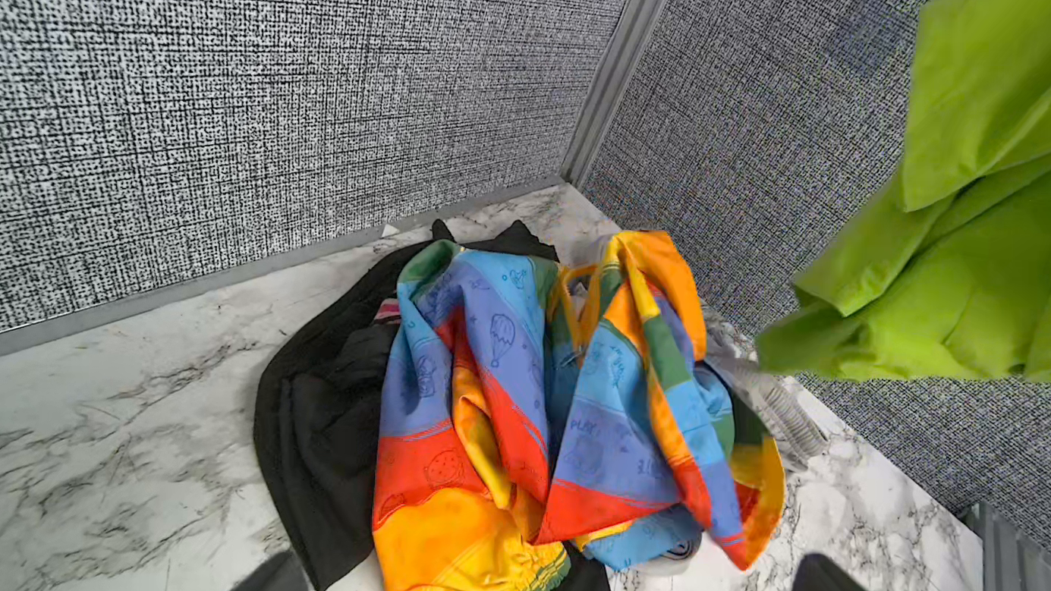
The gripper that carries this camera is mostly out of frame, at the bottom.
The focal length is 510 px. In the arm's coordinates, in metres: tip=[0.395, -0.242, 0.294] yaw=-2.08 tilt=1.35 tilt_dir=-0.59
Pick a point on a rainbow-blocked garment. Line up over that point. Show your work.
Rainbow-blocked garment: pixel (530, 391)
Where the gripper would land: below the picture
Offset right in the picture: about 0.058 m
Offset up in the picture: about 0.192 m
Picture right, in the arm's axes = (cos(yaw), sin(yaw)) = (cos(-2.08), sin(-2.08)) = (-0.487, -0.873)
Picture up, in the arm's axes = (-sin(yaw), cos(yaw)) = (0.873, -0.487)
Move = offset right * picture right + offset up * picture up = 0.058 * (-0.487, -0.873) + 0.192 * (0.873, -0.487) = (0.139, -0.144) m
New position = tip + move = (0.395, -0.242) + (0.139, -0.144) = (0.534, -0.386) m
Distance to move = sqrt(0.139^2 + (-0.144)^2) = 0.200 m
Lined up to begin with (within 0.02 m)? 0.200 >= 0.02, so no
